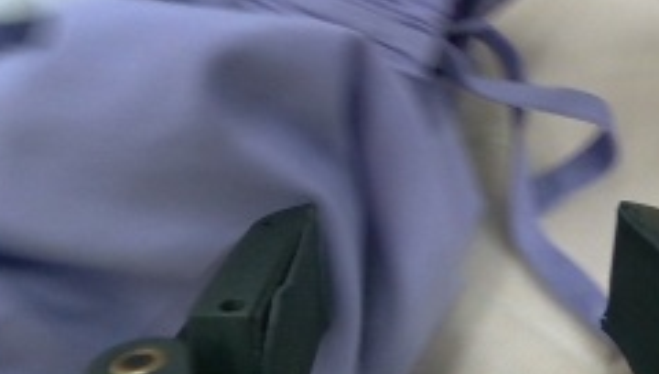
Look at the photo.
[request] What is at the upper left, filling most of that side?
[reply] It is a piece of soft purple fabric with folds.
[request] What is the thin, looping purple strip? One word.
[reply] Drawstring
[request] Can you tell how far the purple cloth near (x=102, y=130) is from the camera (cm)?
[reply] 9.7 cm
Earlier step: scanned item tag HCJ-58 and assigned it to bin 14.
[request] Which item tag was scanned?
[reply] Tag HCJ-58
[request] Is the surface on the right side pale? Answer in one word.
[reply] Yes
